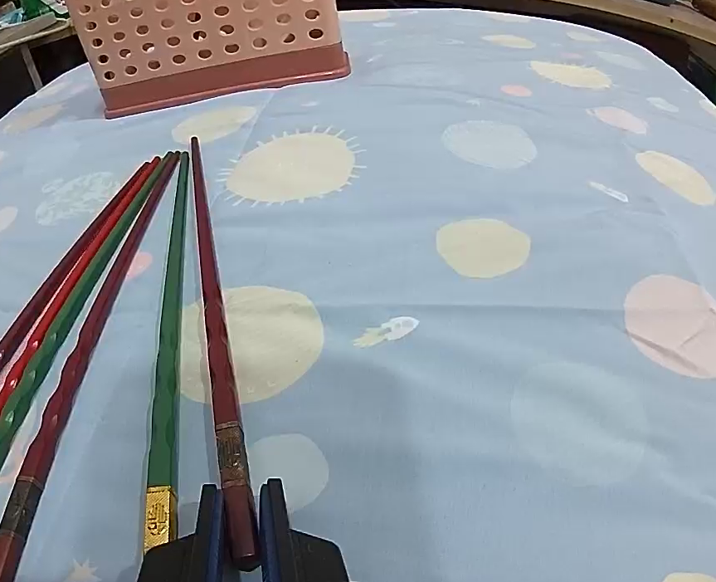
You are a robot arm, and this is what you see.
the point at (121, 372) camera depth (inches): 6
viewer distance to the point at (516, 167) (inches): 9
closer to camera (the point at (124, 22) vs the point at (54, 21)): point at (124, 22)
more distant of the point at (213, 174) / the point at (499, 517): point at (213, 174)
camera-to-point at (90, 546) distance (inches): 4
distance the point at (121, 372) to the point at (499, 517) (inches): 5
